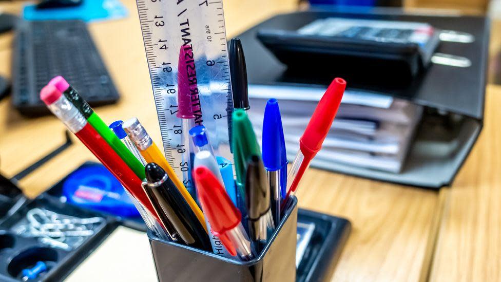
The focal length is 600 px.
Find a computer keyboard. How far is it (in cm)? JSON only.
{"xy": [57, 60], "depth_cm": 75.2}
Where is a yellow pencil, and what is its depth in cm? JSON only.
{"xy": [160, 161], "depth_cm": 29.8}
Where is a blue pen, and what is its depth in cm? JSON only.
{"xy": [273, 153], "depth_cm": 29.7}
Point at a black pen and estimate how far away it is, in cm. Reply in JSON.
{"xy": [236, 83], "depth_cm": 31.0}
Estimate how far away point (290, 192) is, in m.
0.327
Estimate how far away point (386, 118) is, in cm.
49.9
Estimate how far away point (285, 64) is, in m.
0.580
